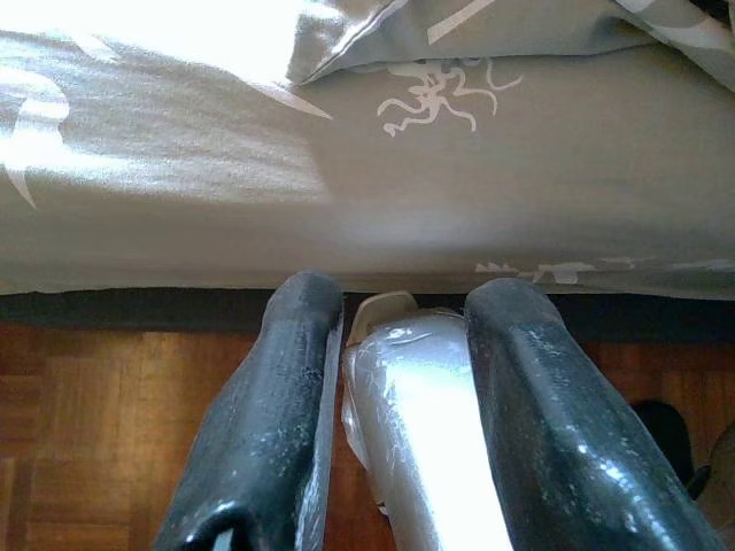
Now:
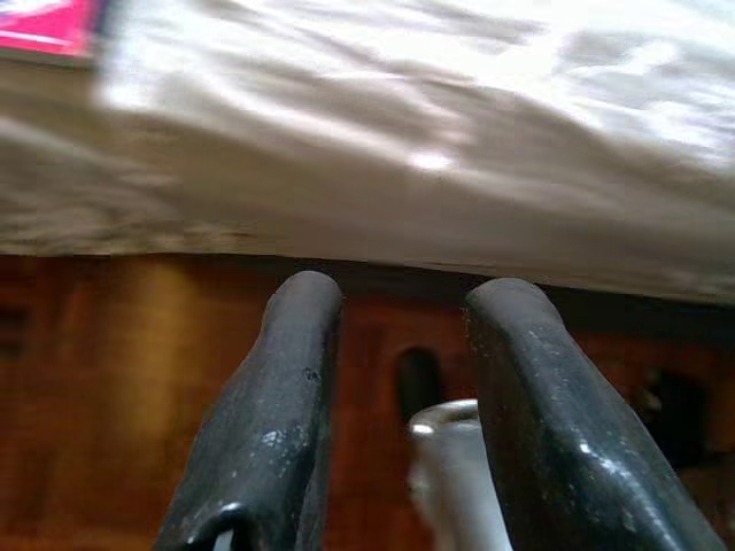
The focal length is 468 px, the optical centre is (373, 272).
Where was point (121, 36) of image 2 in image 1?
out of view
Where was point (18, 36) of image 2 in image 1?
out of view
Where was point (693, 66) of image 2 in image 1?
out of view
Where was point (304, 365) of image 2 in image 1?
on the gripper
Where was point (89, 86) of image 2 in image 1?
out of view
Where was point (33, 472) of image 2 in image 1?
out of view
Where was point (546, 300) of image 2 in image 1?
on the gripper
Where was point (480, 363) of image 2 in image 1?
on the gripper
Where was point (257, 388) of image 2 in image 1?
on the gripper
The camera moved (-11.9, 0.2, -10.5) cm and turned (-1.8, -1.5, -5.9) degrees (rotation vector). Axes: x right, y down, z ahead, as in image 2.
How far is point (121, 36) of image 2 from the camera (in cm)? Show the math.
In image 1: out of view, so can't triangulate
Estimated depth: about 23.5 cm
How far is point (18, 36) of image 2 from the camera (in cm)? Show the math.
In image 1: out of view, so can't triangulate
Estimated depth: about 23.4 cm
